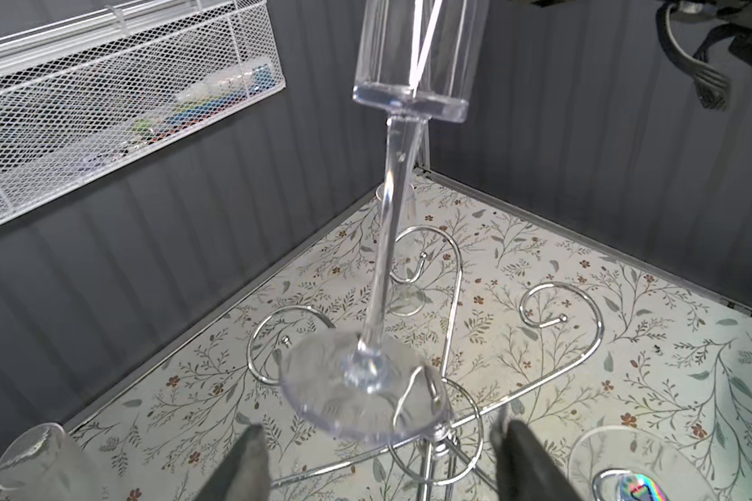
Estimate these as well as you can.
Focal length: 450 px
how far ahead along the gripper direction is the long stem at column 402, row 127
3.7 in
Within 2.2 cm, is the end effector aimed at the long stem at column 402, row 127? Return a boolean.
false
